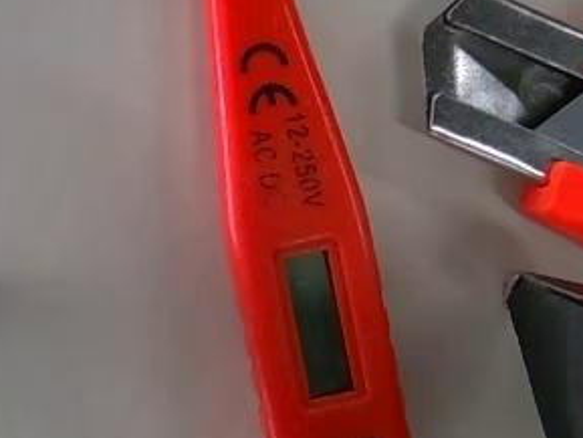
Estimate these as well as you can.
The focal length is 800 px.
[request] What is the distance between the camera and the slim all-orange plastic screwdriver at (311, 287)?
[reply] It's 9.3 centimetres away.
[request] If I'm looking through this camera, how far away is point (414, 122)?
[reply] It's about 10.5 centimetres away.
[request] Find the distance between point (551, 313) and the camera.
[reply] Estimated at 9.7 centimetres.
